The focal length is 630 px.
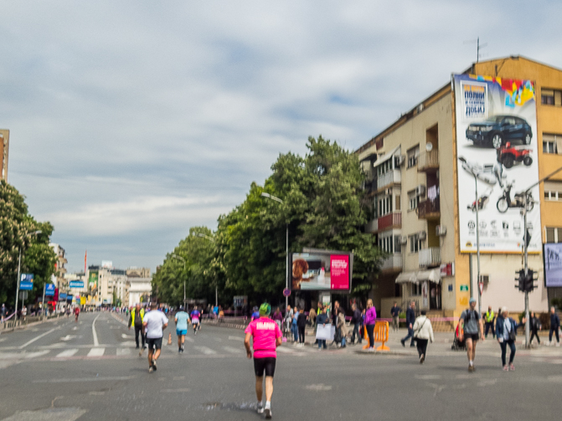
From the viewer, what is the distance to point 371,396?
11.0 metres

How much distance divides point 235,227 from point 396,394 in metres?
50.1

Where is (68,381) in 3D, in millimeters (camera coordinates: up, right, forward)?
(-3698, -4569, 13785)

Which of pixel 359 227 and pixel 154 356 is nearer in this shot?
pixel 154 356

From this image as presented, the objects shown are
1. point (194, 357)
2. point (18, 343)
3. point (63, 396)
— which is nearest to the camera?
point (63, 396)

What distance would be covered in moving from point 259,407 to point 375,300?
139 ft

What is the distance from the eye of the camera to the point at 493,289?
38228 millimetres

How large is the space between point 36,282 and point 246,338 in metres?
77.8

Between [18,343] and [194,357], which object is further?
[18,343]

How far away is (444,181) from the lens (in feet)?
134

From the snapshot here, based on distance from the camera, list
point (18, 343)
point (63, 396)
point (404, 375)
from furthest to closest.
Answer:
point (18, 343), point (404, 375), point (63, 396)

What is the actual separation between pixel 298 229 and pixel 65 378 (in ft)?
123

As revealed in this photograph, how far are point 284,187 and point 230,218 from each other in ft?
58.7

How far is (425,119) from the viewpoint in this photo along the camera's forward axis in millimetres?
44004

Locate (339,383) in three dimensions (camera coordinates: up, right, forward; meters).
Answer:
(-3.63, 1.23, 12.90)

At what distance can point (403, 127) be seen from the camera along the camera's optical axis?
47.7 m

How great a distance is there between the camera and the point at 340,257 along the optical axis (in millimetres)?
43994

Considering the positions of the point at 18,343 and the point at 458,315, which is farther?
the point at 458,315

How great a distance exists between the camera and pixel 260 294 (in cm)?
6082

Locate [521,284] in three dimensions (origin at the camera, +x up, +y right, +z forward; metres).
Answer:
(-3.04, 9.93, 25.06)

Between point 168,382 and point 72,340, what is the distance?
21.1 metres

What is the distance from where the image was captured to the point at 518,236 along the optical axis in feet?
127

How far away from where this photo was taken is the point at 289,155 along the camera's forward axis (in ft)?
173
